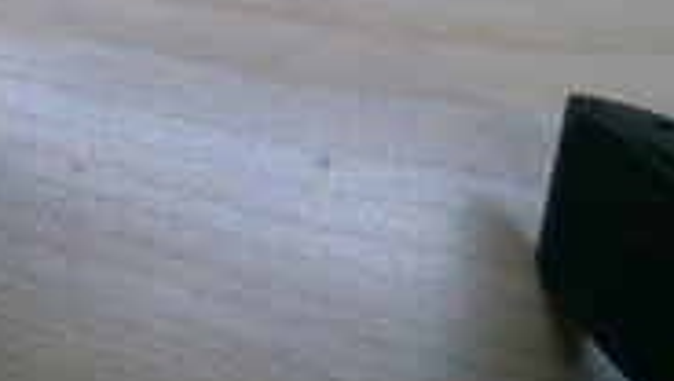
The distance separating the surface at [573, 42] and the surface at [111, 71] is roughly seven centimetres.
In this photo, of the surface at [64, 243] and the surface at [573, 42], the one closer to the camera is the surface at [64, 243].
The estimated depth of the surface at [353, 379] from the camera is ten centimetres.
